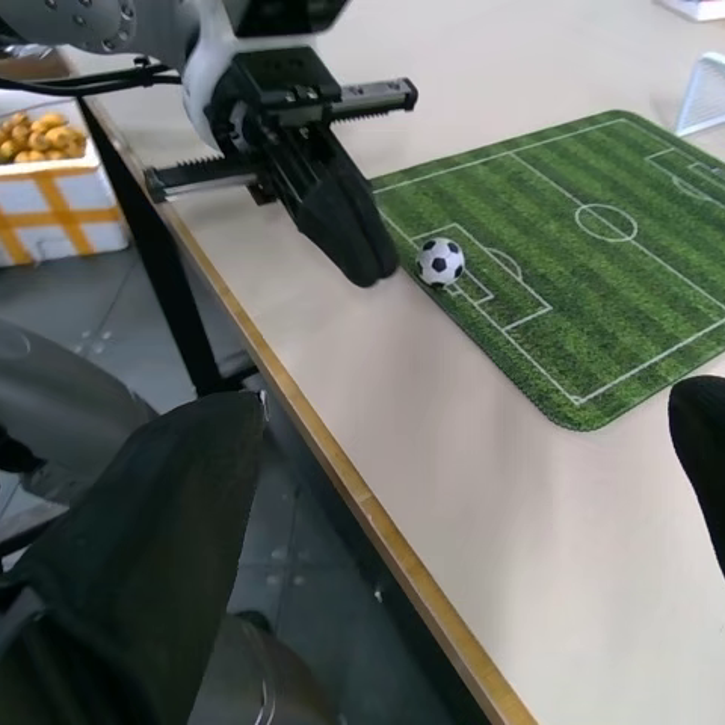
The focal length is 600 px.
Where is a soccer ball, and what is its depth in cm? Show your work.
Pixel: (441, 263)
Opposite edges: (441, 237), (441, 286)
Apparent size = 286 - 237 = 49 px
Actual size ≈ 2.3 cm
Depth = focal length * actual size / apparent size = 600 * 2.3 / 49 = 28.2 cm
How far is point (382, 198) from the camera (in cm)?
34.1
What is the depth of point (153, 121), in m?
0.390
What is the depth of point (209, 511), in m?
0.077
